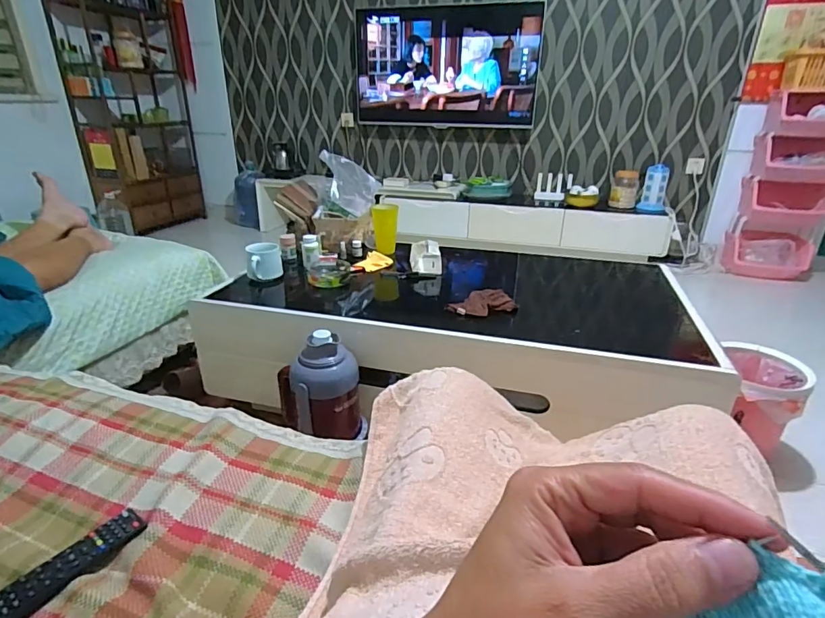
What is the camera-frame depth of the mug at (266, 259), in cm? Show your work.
Edges: (264, 242), (264, 282)
Actual size parallel to the image plane ~ 11.5 cm
Apparent size = 282 - 242 = 40 px
Focal length ~ 470 px
Distance from the camera = focal length * actual size / apparent size = 470 * 11.5 / 40 = 135.1 cm
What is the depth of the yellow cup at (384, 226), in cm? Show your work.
Edges: (384, 204), (384, 255)
Actual size parallel to the image plane ~ 17.3 cm
Apparent size = 255 - 204 = 51 px
Distance from the camera = focal length * actual size / apparent size = 470 * 17.3 / 51 = 159.4 cm
